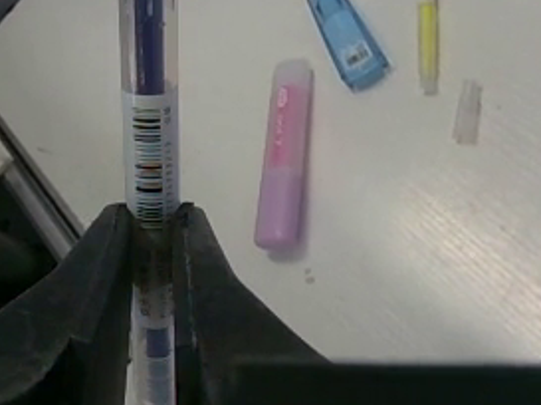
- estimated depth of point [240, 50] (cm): 50
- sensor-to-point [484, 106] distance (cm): 41
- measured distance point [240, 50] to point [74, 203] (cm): 15
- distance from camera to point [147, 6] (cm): 12
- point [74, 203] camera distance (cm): 53
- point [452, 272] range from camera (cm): 39
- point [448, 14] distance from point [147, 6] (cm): 35
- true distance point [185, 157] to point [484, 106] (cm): 18
